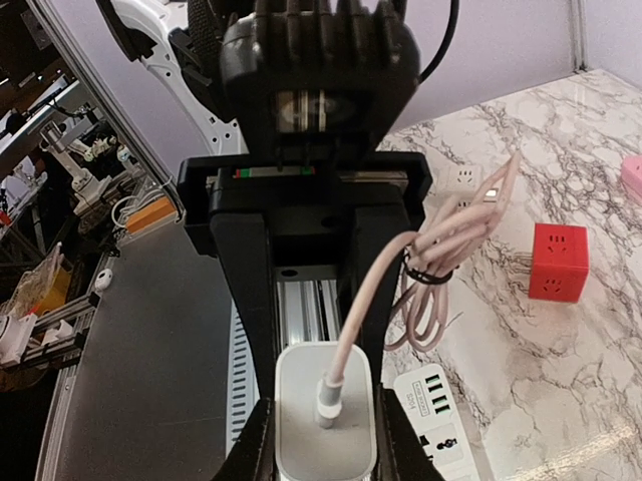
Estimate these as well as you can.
### What's the spatial distance between pixel (376, 430) and pixel (516, 370) in mm? Answer in JSON.
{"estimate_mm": 275}

### Need to know the nearer one: pixel (306, 413) or pixel (69, 343). Answer in JSON.
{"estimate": "pixel (306, 413)"}

### Pixel (376, 430) — depth in mm? Answer in JSON.
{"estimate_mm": 84}

### Pixel (516, 370) vs pixel (181, 441): is the first one farther from the camera? Answer in JSON.
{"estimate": false}

### Find the distance between pixel (355, 361) and the camera. Measure in mm. Answer in JSON.
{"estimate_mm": 94}

